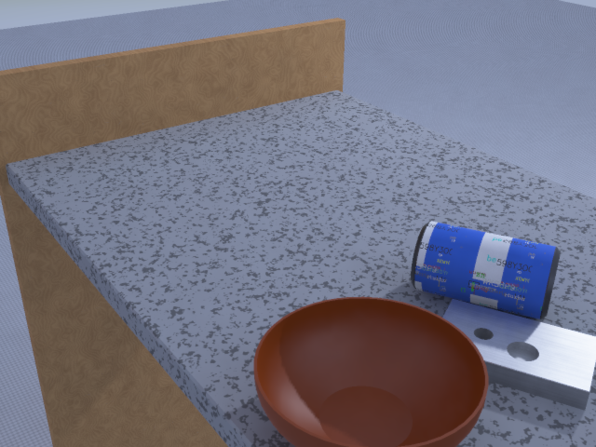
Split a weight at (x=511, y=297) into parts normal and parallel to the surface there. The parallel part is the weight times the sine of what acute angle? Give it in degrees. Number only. 85
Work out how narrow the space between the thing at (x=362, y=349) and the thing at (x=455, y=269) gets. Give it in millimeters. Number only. 81
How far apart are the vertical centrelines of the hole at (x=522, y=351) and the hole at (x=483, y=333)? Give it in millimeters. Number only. 35
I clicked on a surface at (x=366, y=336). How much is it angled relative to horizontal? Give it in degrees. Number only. 46
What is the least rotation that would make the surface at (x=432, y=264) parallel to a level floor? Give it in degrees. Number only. 69
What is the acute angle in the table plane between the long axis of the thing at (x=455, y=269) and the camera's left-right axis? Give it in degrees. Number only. 24
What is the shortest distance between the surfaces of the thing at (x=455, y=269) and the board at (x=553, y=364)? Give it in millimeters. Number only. 7
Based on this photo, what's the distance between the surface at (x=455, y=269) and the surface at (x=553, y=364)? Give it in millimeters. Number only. 117
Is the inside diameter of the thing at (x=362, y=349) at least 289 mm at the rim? no
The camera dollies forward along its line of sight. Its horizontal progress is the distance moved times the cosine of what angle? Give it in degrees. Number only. 29
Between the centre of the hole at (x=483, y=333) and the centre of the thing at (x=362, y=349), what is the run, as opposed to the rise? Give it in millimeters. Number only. 132
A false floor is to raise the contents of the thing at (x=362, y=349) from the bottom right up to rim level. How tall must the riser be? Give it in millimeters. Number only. 52
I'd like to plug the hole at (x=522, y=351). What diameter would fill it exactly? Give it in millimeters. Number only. 25
